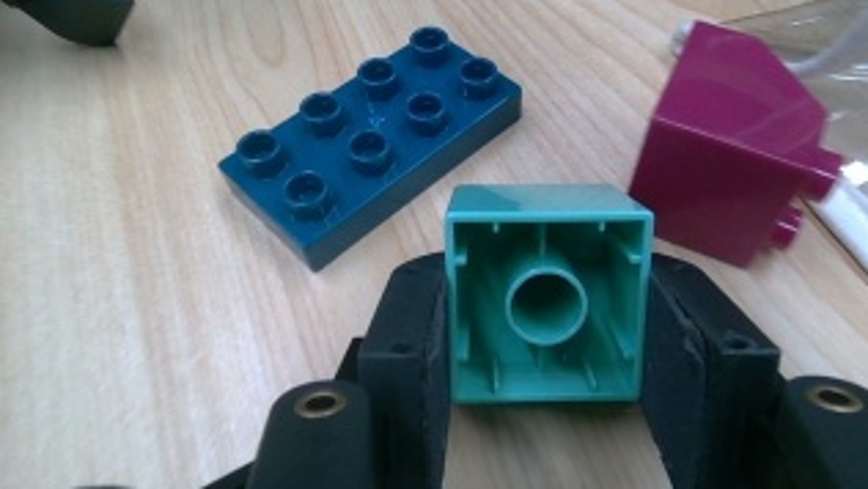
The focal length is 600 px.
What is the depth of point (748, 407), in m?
0.068
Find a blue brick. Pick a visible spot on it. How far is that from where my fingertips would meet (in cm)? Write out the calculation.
Where the fingertips would meet: at (540, 293), depth: about 11.2 cm
Blue brick: at (325, 171), depth: about 12.6 cm
Ahead = object depth - fingertip depth = 12.6 - 11.2 = 1.4 cm
Right of the fingertips: about -4.4 cm
Down from the fingertips: about -2.5 cm
Distance = sqrt(ahead^2 + right^2 + down^2) = sqrt(1.4^2 + (-4.4)^2 + (-2.5)^2) = 5.3 cm
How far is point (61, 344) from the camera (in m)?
0.114
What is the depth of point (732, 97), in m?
0.108
